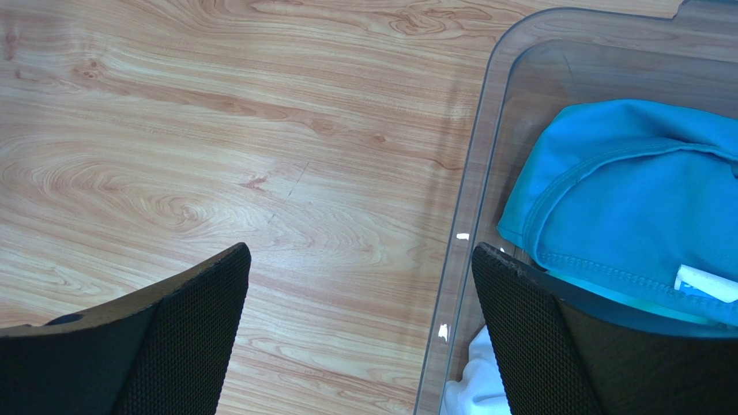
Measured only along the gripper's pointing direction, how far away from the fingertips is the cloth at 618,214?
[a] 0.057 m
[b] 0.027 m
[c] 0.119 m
a
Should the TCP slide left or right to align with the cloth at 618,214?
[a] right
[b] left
a
